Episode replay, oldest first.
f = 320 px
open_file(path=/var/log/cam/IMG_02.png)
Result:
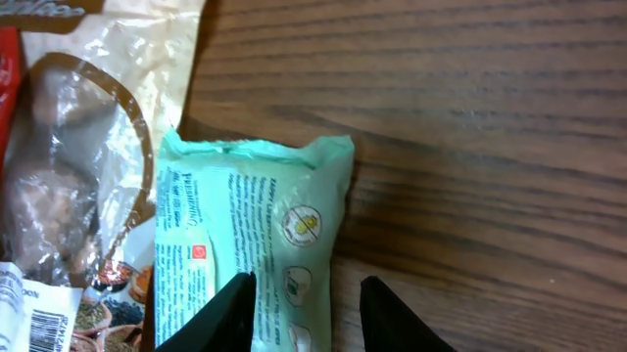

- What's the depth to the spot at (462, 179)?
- 11.2 cm
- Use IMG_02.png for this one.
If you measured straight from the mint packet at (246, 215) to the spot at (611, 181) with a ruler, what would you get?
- 11.8 cm
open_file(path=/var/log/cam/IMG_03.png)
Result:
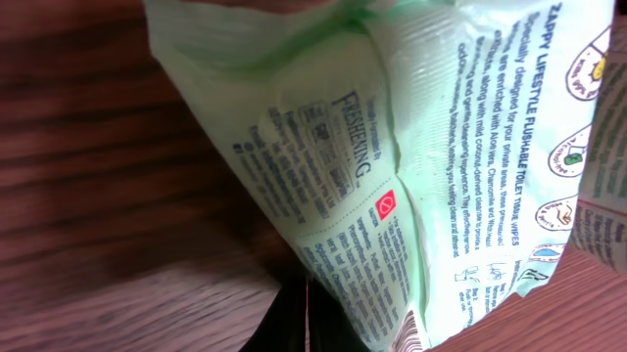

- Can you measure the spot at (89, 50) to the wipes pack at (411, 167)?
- 7.6 cm
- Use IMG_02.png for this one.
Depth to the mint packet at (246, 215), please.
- 10.7 cm
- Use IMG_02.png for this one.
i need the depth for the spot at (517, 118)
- 10.7 cm
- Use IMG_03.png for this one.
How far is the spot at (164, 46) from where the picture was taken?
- 6.4 cm
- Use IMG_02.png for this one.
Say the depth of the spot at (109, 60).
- 12.8 cm
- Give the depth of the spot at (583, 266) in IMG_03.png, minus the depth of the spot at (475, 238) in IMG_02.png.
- 4.5 cm
